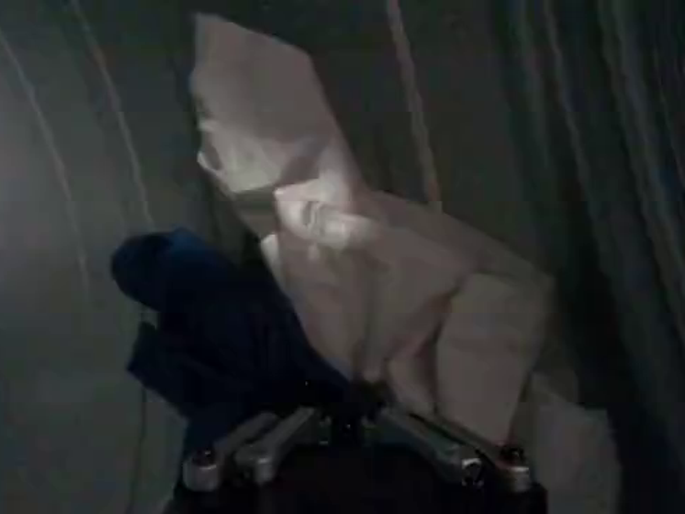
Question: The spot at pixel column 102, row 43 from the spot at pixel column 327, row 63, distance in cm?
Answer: 11.0 centimetres

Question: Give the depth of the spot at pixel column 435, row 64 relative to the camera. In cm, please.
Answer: 25.6 centimetres

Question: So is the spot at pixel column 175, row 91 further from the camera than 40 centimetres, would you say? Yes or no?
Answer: no

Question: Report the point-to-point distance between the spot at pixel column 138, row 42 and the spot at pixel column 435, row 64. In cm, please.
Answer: 15.4 centimetres

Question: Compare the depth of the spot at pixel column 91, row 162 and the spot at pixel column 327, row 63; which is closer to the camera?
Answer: the spot at pixel column 91, row 162

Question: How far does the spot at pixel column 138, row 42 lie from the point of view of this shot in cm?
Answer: 21.6 centimetres

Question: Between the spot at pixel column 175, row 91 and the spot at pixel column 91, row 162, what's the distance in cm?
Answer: 5.2 centimetres

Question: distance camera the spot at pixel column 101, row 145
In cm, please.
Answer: 21.1 centimetres

